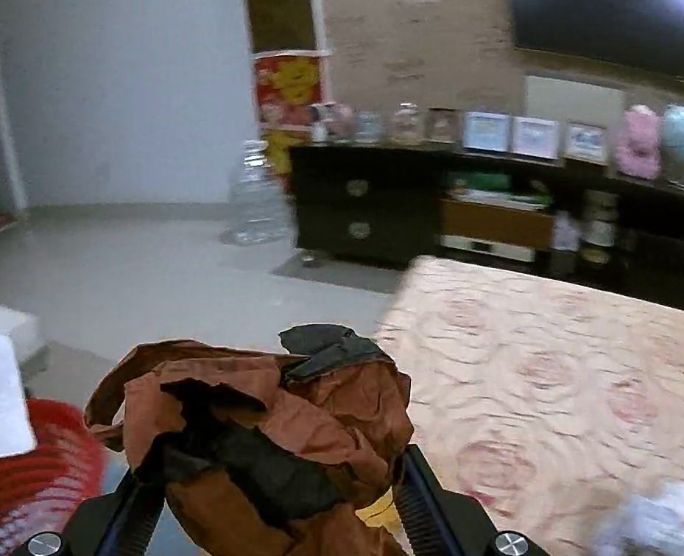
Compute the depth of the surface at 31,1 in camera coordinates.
7.2 ft
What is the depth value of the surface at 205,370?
0.3 ft
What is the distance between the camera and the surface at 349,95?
5.8 ft
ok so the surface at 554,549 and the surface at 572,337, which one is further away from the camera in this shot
the surface at 572,337
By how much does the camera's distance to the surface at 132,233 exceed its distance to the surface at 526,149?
3.2 ft
